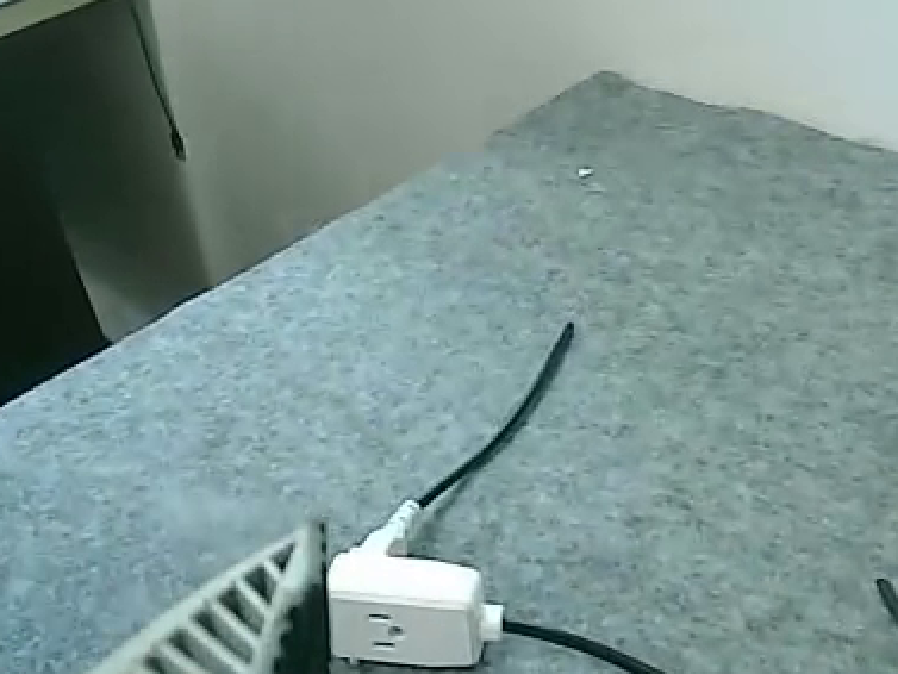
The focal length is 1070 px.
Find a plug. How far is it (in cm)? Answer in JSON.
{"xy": [415, 613], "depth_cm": 32.0}
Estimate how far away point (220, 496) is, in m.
0.418
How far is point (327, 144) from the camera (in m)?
0.950
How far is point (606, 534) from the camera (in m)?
0.372
